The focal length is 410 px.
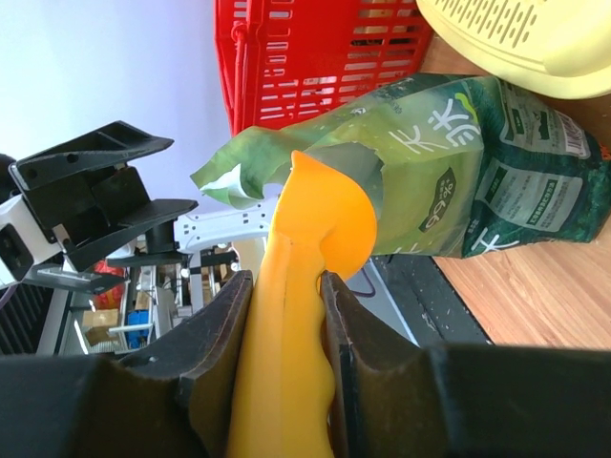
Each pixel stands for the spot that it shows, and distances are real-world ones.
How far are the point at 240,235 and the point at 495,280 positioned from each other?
370 mm

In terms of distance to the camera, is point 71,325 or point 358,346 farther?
point 71,325

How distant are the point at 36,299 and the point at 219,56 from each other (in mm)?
4321

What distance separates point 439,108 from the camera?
279 mm

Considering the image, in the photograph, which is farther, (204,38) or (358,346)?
(204,38)

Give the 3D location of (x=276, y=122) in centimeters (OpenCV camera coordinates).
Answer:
(-3.8, -13.7, 52.7)

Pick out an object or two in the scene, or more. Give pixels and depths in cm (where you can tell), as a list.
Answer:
- red mesh basket (314, 57)
- green pouch (476, 162): 27.5 cm
- pale yellow litter box (553, 48): 23.5 cm
- orange scoop (319, 219): 16.8 cm

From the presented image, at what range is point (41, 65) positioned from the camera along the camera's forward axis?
708mm

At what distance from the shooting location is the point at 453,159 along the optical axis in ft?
0.880

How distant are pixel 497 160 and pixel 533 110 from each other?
5.0cm

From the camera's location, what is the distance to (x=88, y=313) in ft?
14.109

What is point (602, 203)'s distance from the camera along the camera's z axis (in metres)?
0.309

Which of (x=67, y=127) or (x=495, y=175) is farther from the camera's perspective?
(x=67, y=127)

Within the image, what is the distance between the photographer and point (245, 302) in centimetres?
11.8

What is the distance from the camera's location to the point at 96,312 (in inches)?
169.30

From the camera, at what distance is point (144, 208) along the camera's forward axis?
394mm

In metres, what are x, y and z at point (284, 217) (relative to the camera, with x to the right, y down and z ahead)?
(-0.008, -0.005, 0.163)

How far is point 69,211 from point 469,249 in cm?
34.5
